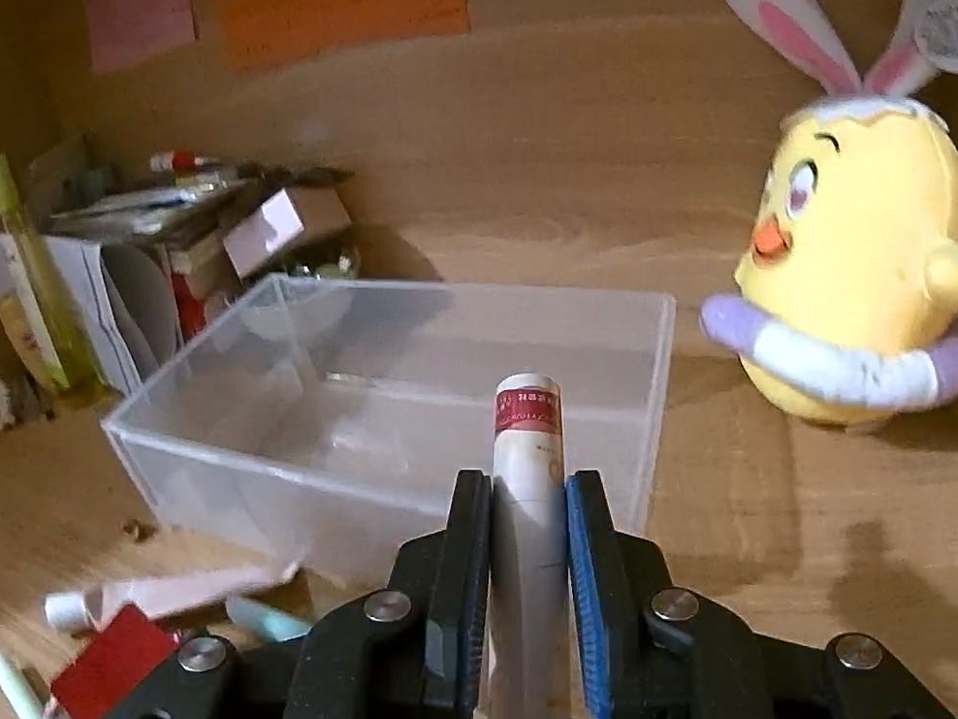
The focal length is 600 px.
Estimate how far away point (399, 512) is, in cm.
20.5
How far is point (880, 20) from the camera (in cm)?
29.2
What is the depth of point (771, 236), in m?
0.290
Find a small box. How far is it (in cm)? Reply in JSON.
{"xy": [302, 213], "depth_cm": 39.8}
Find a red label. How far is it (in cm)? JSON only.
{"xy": [523, 406], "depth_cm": 13.7}
